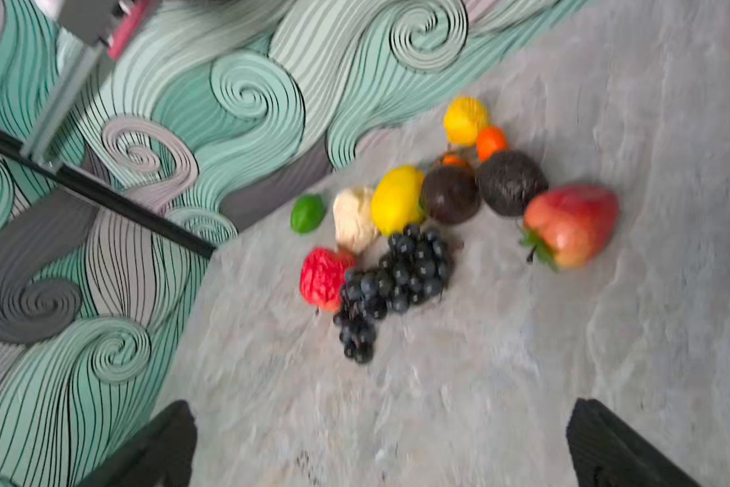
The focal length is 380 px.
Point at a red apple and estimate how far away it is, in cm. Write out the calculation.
Position in the image: (569, 217)
Edges: (571, 186), (571, 267)
Apparent span = 267 - 186 = 81 px
Actual span ~ 6.0 cm
Depth = focal length * actual span / apparent span = 380 * 6.0 / 81 = 28.1 cm
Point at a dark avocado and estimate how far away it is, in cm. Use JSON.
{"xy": [509, 175], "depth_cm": 33.7}
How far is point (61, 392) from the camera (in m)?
0.670
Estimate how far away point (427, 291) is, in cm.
37.2
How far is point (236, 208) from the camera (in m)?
0.848
